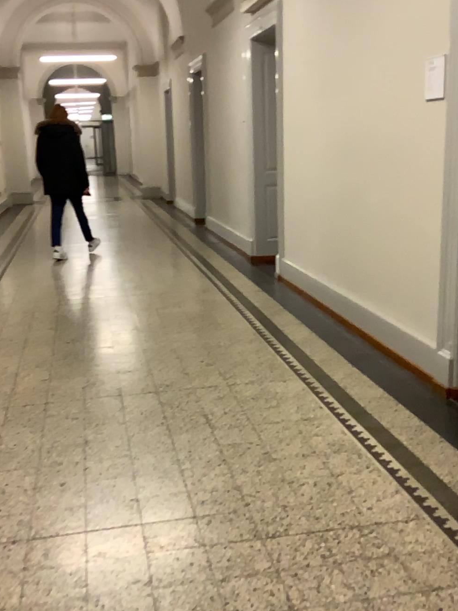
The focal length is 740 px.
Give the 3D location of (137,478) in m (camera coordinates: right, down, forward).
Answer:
(-0.38, 0.71, 3.06)

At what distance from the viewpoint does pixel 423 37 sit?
3.80 m

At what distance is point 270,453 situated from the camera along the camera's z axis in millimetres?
3258

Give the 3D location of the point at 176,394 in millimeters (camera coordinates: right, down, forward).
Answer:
(-290, 483, 4026)

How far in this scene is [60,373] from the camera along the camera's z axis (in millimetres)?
4463

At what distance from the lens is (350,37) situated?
4796 millimetres

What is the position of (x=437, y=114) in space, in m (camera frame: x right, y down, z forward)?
(1.04, -0.95, 3.67)

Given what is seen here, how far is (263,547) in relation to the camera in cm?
252

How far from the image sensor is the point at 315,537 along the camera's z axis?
102 inches

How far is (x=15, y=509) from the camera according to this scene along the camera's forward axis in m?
2.83

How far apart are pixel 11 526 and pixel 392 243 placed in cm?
279

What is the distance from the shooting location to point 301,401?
3881mm

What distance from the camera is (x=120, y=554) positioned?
2502mm

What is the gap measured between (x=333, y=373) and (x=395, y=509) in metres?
1.62
